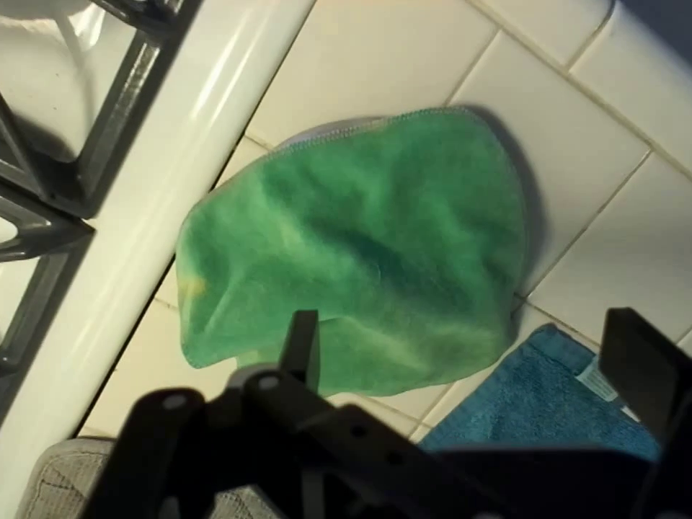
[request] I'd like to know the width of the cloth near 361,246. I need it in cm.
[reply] 20.8
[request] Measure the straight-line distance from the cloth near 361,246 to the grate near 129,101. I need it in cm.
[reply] 14.0
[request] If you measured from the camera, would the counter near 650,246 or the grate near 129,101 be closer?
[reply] grate
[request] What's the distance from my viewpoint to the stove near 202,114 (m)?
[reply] 0.275
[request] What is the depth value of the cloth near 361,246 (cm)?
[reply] 25.4
